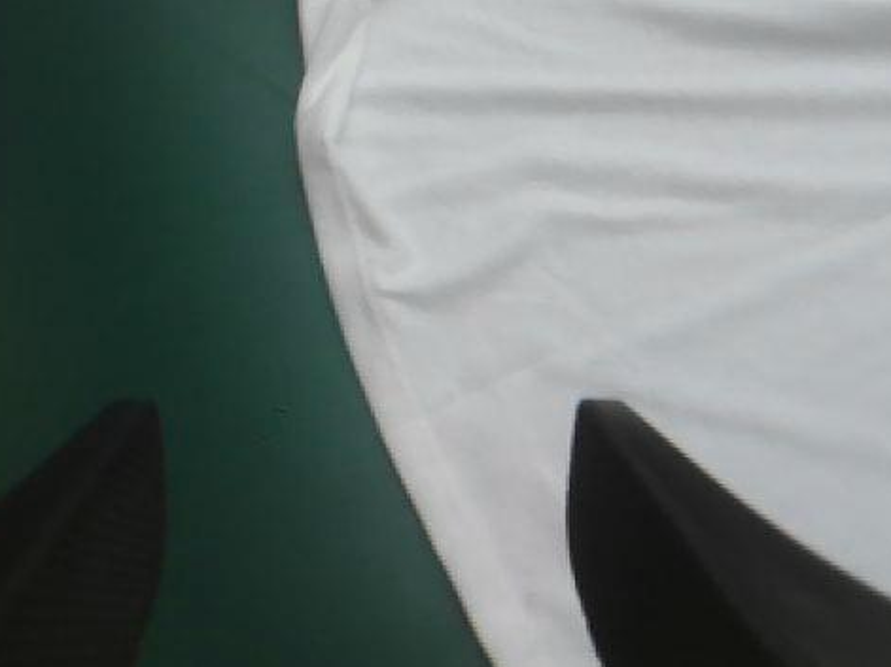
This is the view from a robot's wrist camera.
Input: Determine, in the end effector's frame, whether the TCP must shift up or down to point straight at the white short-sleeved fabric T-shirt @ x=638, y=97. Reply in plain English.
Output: In the gripper's own frame, the vertical direction toward the white short-sleeved fabric T-shirt @ x=638, y=97 is down.
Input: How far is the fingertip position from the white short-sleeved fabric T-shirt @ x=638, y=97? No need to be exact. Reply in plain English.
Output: The distance from the fingertips to the white short-sleeved fabric T-shirt @ x=638, y=97 is 37 centimeters.
